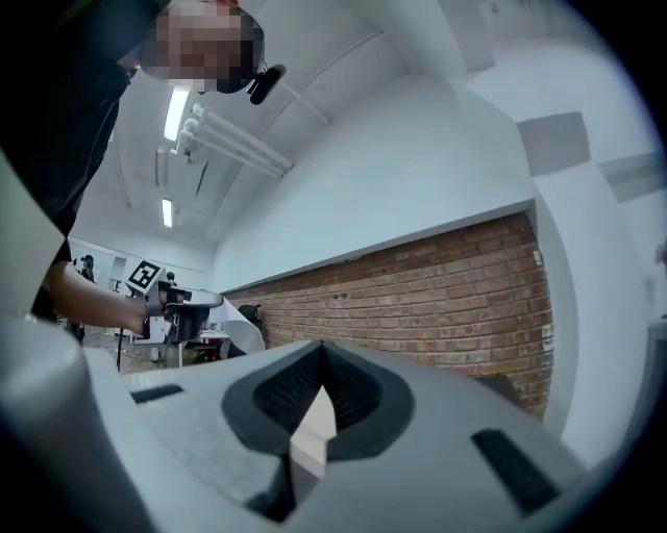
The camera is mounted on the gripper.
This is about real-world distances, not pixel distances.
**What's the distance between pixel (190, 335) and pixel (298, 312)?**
1069 mm

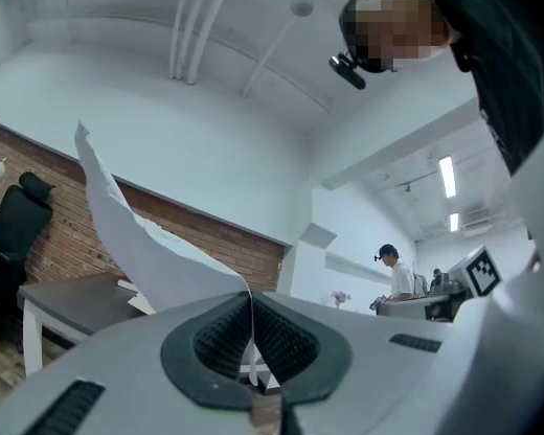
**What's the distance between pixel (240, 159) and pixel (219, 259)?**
949 mm

